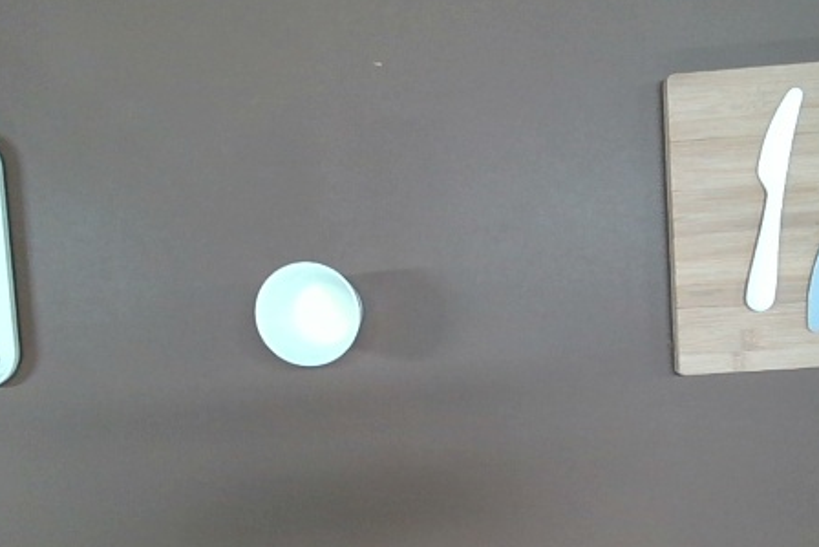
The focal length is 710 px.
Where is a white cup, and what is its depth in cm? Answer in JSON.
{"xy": [308, 311], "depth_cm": 55.5}
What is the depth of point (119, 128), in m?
0.589
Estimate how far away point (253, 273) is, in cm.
59.8
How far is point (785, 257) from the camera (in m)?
0.562
